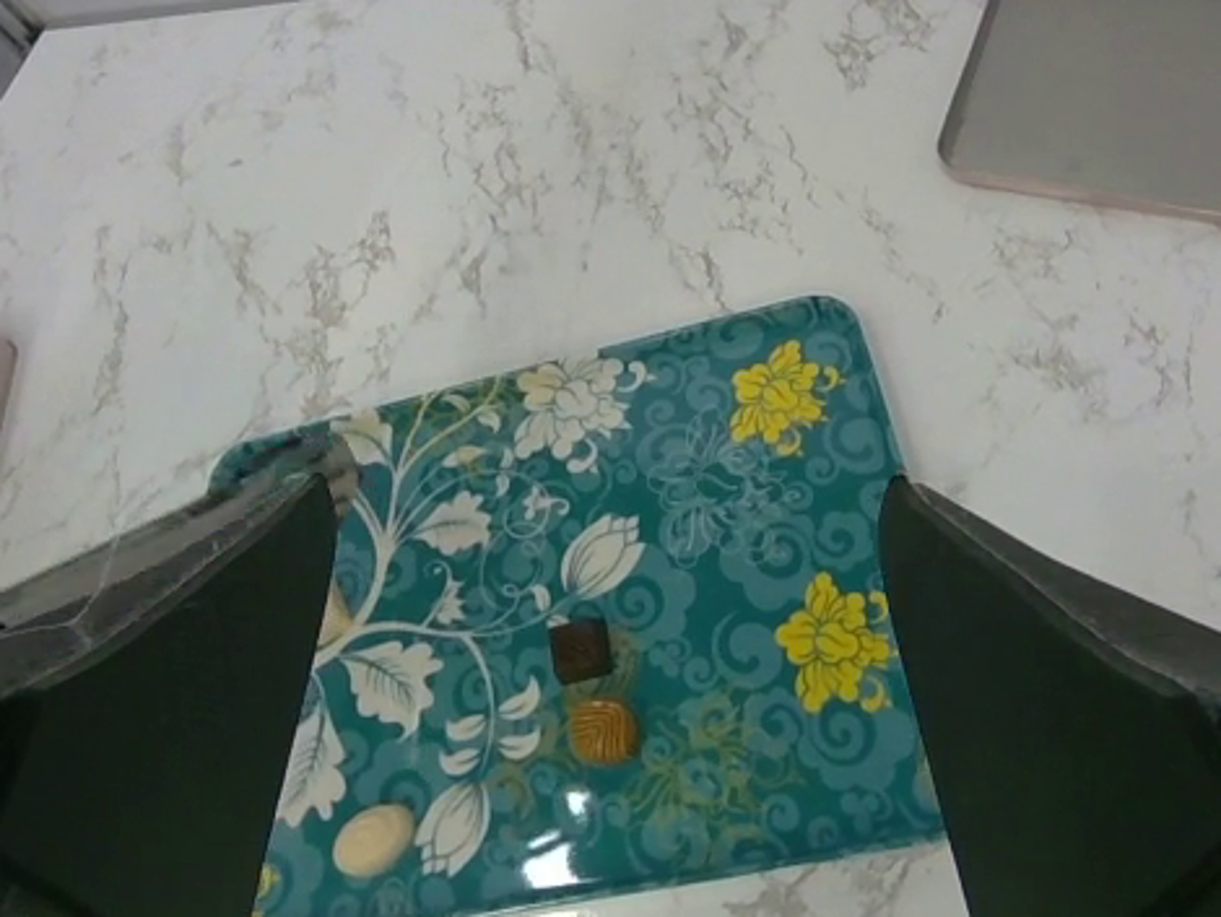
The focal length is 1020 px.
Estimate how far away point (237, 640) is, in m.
0.112
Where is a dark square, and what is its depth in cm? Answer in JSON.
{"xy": [580, 648], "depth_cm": 47.2}
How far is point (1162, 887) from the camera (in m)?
0.073
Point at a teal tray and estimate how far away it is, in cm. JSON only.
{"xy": [679, 487], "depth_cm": 51.3}
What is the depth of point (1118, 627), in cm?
8.9
